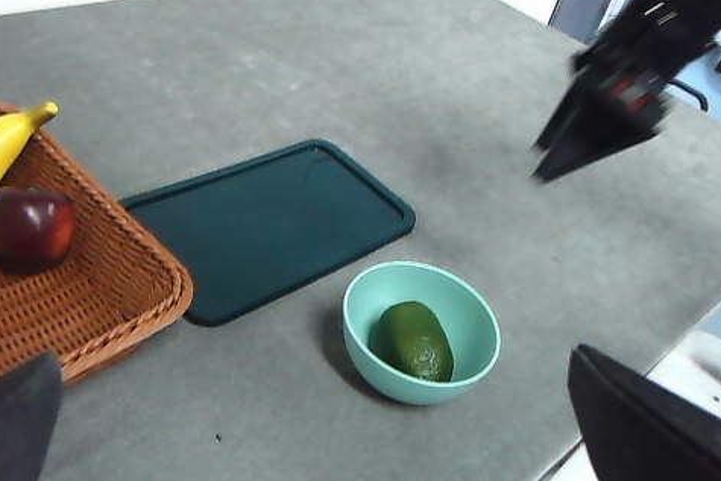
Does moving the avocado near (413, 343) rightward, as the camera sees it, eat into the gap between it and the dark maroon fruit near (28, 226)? No.
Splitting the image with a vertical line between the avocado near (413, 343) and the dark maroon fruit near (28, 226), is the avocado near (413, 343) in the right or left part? Right.
